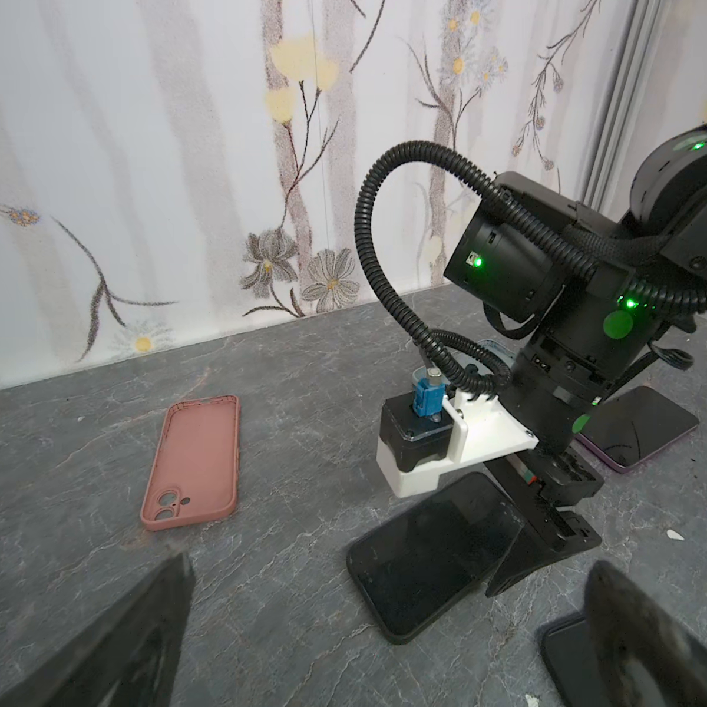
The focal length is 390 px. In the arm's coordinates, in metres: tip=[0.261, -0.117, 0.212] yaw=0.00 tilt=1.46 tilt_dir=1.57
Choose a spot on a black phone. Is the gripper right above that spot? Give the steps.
Black phone: pixel (426, 557)
Where the gripper would land: below the picture
Offset right in the picture ≈ 0.039 m
Offset up in the picture ≈ 0.126 m
Picture right, in the arm's axes = (cos(yaw), sin(yaw)) = (cos(0.00), sin(0.00)) = (1.000, 0.000)
Picture up, in the arm's axes = (-sin(yaw), cos(yaw)) = (0.000, 1.000)
Move = offset right × picture right + offset up × picture up = 0.039 × (1.000, 0.000) + 0.126 × (0.000, 1.000) = (0.039, 0.126) m
New position = tip + move = (0.261, -0.117) + (0.039, 0.126) = (0.300, 0.009) m
Length of the move = √(0.039² + 0.126²) = 0.132 m
Lined up (within 0.02 m)? 0.132 ≥ 0.02, so no
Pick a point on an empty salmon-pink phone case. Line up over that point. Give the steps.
Empty salmon-pink phone case: pixel (193, 461)
Where the gripper would land: below the picture
Offset right in the picture ≈ -0.179 m
Offset up in the picture ≈ 0.217 m
Picture right, in the arm's axes = (cos(yaw), sin(yaw)) = (cos(0.00), sin(0.00)) = (1.000, 0.000)
Picture up, in the arm's axes = (-sin(yaw), cos(yaw)) = (0.000, 1.000)
Move = offset right × picture right + offset up × picture up = -0.179 × (1.000, 0.000) + 0.217 × (0.000, 1.000) = (-0.179, 0.217) m
New position = tip + move = (0.261, -0.117) + (-0.179, 0.217) = (0.082, 0.100) m
Length of the move = √((-0.179)² + 0.217²) = 0.281 m
Lined up to begin with (within 0.02 m)? 0.281 ≥ 0.02, so no
